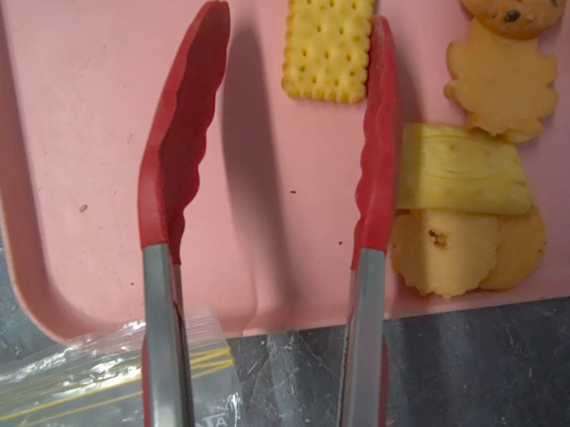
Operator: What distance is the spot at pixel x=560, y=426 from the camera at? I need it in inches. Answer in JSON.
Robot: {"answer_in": 7.1}
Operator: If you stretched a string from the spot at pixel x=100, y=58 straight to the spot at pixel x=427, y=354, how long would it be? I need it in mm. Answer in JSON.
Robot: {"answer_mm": 182}
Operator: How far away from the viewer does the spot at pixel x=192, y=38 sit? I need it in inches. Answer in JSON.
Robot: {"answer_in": 4.6}
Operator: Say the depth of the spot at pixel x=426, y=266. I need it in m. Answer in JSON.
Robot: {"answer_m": 0.154}
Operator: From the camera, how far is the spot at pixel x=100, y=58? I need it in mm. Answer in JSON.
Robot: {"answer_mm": 153}
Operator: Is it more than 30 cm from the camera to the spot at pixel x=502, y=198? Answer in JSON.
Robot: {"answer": false}
